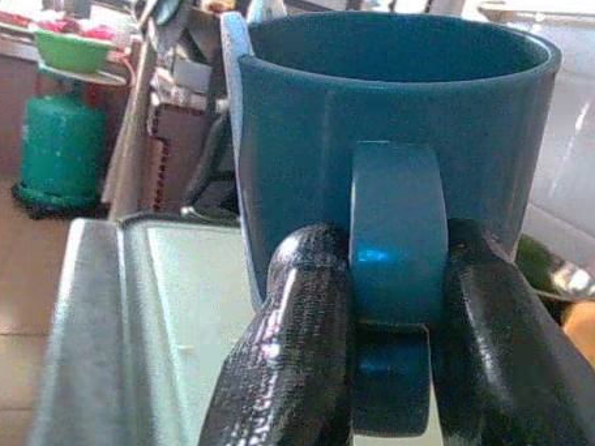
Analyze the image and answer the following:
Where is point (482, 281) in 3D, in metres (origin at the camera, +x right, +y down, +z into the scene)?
(0.025, 0.008, 0.070)

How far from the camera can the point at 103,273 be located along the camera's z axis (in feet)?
1.127

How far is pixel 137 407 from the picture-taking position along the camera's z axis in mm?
244

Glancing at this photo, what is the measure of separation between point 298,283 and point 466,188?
0.046 meters

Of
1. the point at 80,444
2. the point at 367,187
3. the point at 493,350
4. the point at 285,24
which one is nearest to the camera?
the point at 493,350

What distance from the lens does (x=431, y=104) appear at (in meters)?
0.089

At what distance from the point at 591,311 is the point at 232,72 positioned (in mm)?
363

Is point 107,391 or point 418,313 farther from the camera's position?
point 107,391

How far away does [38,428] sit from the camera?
0.738ft

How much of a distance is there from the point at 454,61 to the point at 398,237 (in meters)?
0.098

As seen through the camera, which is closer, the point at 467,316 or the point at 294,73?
the point at 467,316

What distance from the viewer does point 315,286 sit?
0.238 feet

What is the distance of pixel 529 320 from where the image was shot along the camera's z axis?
64 mm

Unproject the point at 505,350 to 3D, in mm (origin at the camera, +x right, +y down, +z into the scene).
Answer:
(25, 15, 61)

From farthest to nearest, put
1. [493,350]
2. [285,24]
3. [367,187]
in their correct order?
1. [285,24]
2. [367,187]
3. [493,350]

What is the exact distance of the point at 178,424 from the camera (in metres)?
0.237

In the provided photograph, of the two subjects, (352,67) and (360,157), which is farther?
(352,67)

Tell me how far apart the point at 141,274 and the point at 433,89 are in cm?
29.0

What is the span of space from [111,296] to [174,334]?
5.4cm

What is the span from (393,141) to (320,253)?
0.026 metres

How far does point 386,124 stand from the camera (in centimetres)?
9.1

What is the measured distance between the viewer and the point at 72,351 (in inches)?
10.50

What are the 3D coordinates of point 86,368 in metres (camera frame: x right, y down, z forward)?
(-0.098, 0.068, 0.258)
